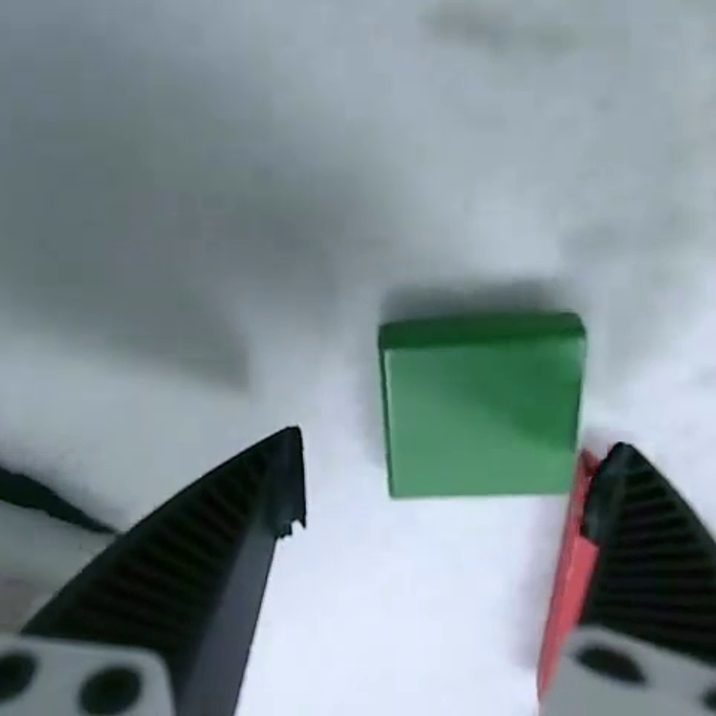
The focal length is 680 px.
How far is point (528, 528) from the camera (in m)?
0.159
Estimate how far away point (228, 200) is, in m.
0.123
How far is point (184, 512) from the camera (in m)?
0.105
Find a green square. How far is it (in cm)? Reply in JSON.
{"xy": [481, 388], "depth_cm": 13.1}
